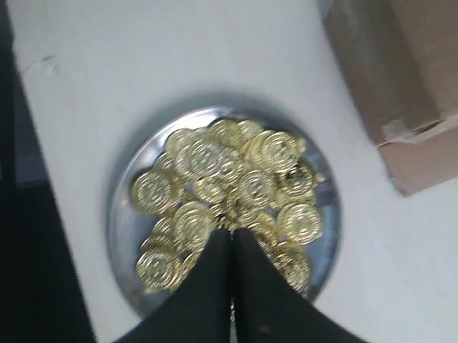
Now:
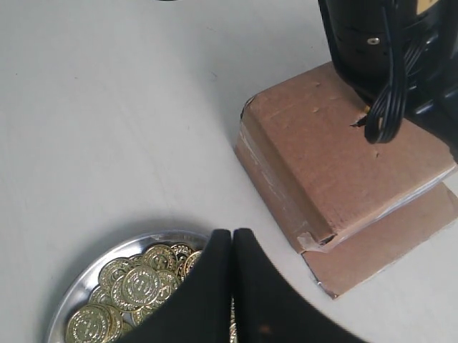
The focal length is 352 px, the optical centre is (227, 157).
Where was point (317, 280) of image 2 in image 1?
[391, 176]
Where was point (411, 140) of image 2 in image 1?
out of view
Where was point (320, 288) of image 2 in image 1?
[391, 185]
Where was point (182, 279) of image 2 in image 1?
[245, 158]
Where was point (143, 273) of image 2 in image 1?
[207, 146]
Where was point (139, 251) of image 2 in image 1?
[206, 124]
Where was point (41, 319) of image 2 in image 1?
[107, 178]
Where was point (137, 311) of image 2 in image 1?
[199, 183]
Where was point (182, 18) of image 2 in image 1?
out of view
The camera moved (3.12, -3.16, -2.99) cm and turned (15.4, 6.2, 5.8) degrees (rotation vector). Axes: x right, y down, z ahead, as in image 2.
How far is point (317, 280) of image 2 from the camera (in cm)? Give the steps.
Match in image 1: (391, 176)
Lens distortion: small
With the camera's turn undone = (391, 176) rotated by (-15.4, -6.2, -5.8) degrees = (359, 256)
Disparity in x = 359 - 317 = 42 px
Pixels from centre = 359 - 227 = 132 px
Depth = (focal length * move right - pixels from centre * move ahead) / disparity = (352 * 3.12 - 132 * (-2.99)) / 42 = (1098.24 - (-394.68)) / 42 = 1492.92 / 42 = 35.5 cm
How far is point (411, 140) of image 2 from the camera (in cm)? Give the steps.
Match in image 1: out of view, so can't triangulate
Depth ~ 30.5 cm
